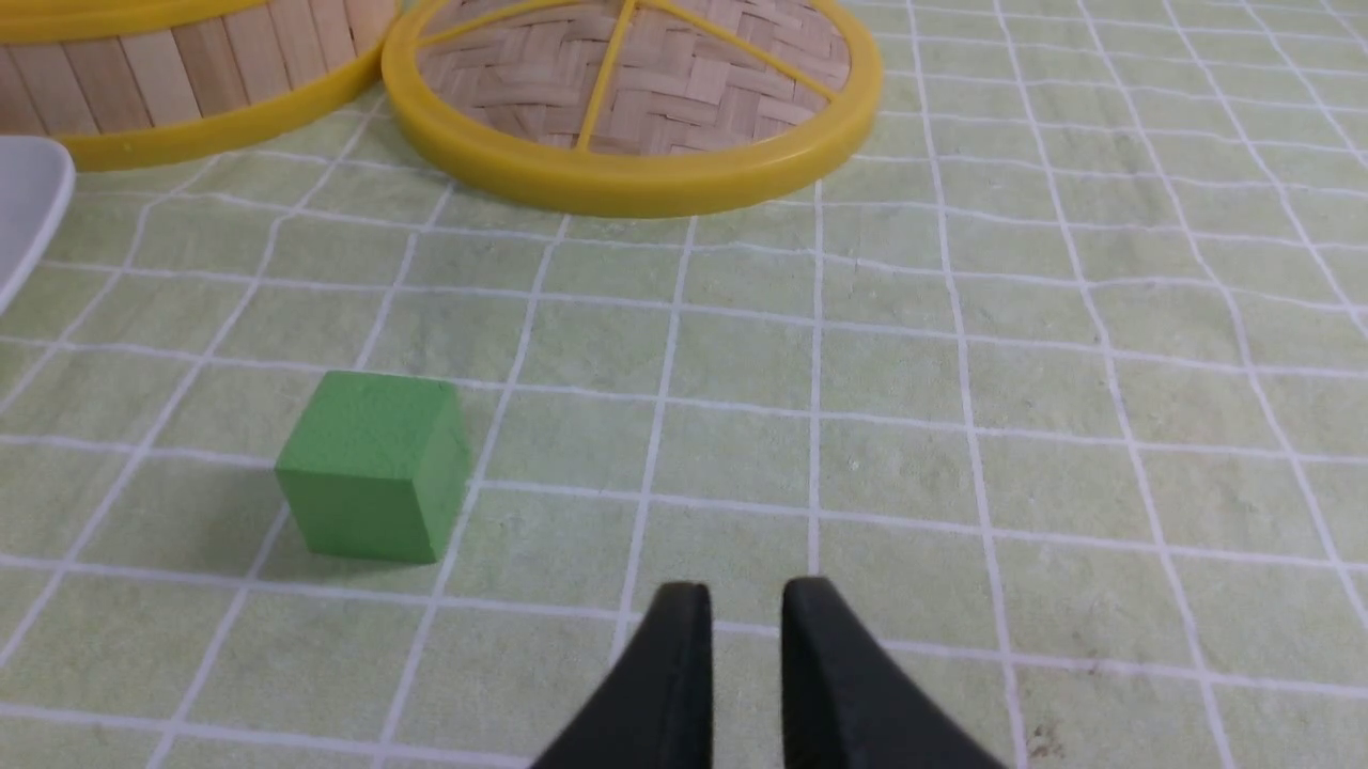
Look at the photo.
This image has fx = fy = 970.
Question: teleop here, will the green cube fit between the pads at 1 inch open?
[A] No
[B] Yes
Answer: [A] No

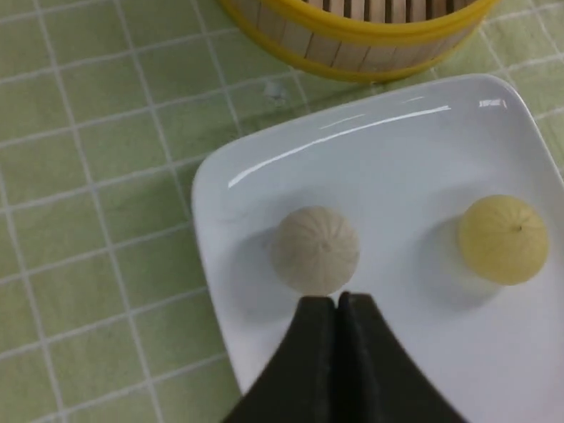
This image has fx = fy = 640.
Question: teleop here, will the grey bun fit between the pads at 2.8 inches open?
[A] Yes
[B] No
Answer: [A] Yes

